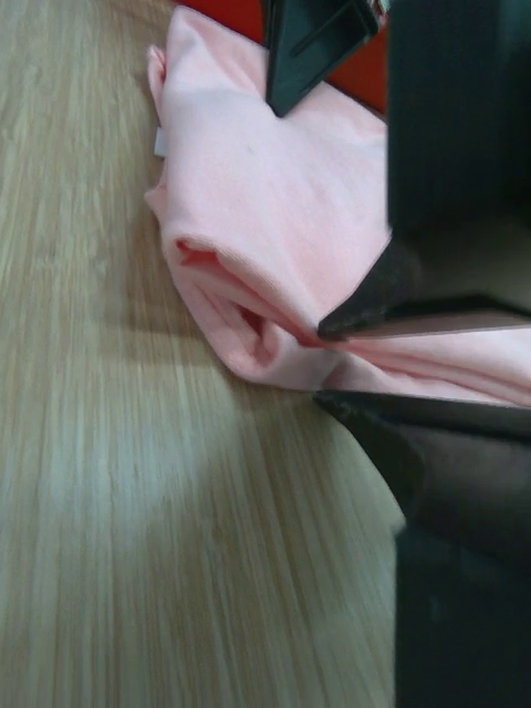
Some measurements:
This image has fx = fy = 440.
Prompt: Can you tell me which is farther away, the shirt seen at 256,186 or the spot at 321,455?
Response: The shirt seen at 256,186.

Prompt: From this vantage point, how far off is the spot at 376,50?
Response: About 45.7cm.

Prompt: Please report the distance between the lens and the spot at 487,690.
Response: About 2.9cm.

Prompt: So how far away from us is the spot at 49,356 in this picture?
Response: About 11.1cm.

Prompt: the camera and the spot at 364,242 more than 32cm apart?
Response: No.

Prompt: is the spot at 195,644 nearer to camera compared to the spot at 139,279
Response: Yes.

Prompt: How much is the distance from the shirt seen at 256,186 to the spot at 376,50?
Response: About 39.7cm.

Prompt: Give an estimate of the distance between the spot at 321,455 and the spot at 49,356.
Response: About 8.2cm.

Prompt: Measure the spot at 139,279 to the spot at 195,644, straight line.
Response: About 10.5cm.

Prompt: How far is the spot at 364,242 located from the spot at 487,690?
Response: About 18.6cm.

